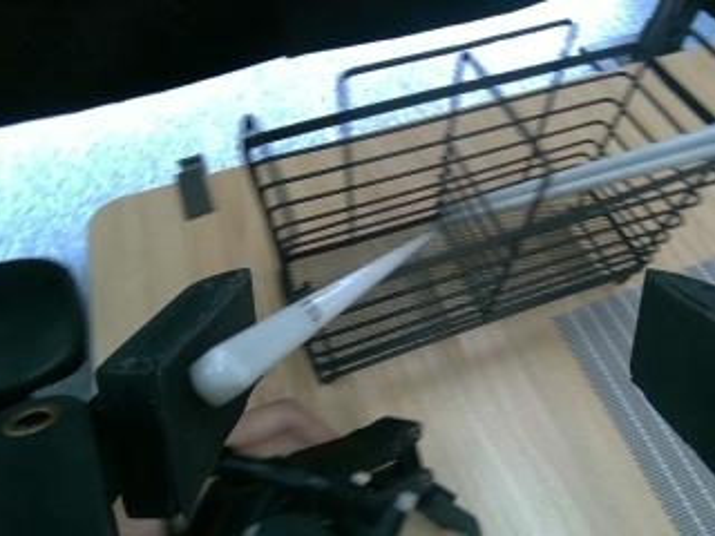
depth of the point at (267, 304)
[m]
0.315 meters
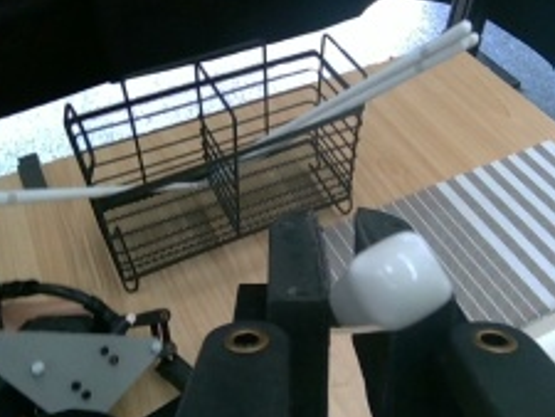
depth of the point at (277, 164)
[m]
0.531 meters
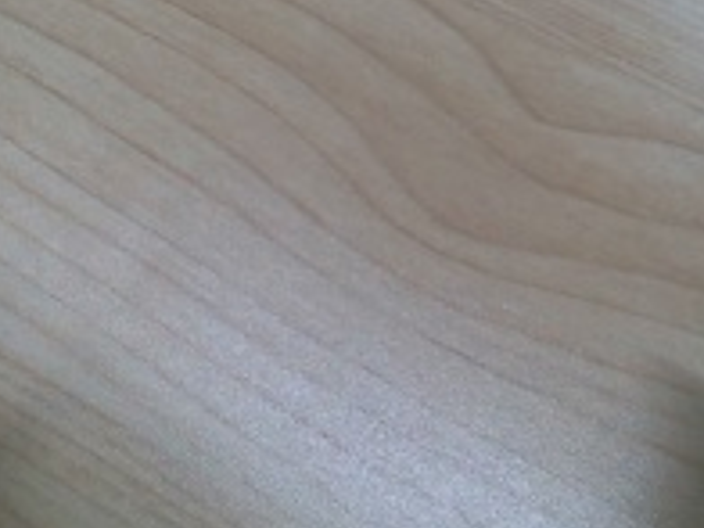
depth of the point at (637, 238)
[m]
0.115 meters
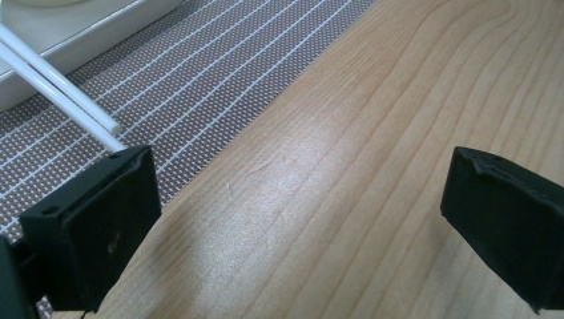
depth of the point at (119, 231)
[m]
0.068 meters
